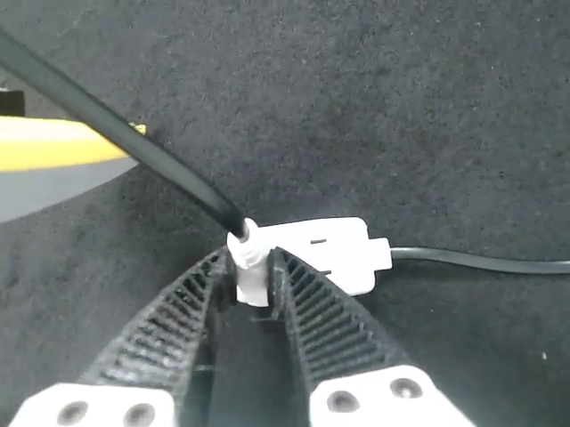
Find the real distance, not the image one, between the small white plug @ x=252, y=271 and the white outlet socket @ x=339, y=253. Answer: 3.4 cm
How far is the small white plug @ x=252, y=271 from where the picture was taken? Answer: 13.1 cm
Out of pixel x=108, y=395 and the white outlet socket @ x=339, y=253, which is closer in? Answer: pixel x=108, y=395
Say whether pixel x=124, y=350 is located less than 14 cm from the camera that shot this. (yes/no) Answer: yes
Distance of pixel x=321, y=181 from the lens? Answer: 17.5 cm
Please determine whether pixel x=323, y=131 is closer to the camera than pixel x=421, y=406. (yes/no) Answer: no
